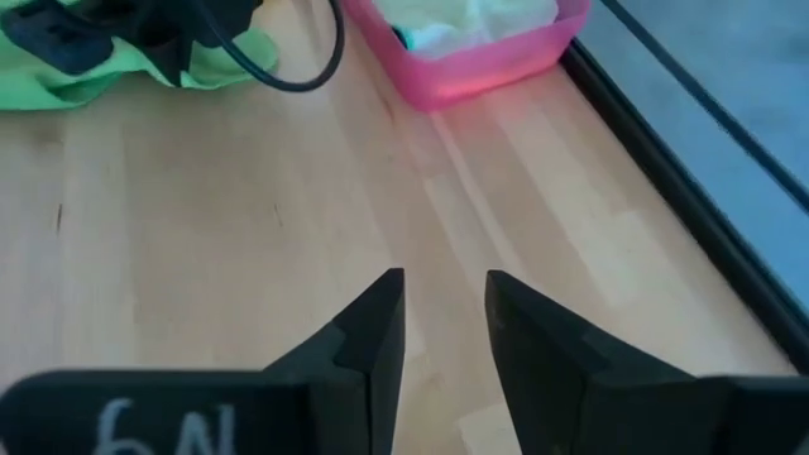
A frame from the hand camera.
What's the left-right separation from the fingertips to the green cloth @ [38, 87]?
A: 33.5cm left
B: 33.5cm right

A: 33.5cm left

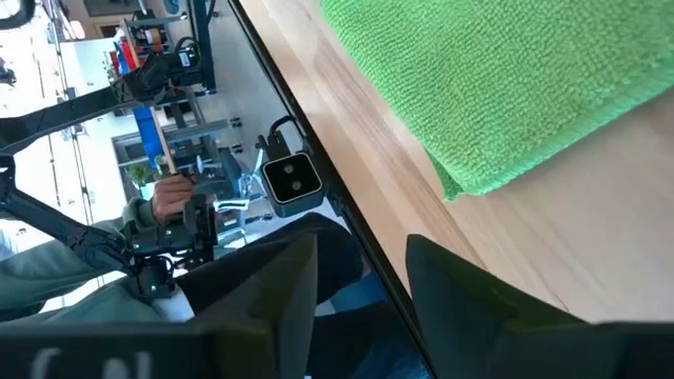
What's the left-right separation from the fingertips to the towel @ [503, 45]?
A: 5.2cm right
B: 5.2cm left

A: 5.2cm right

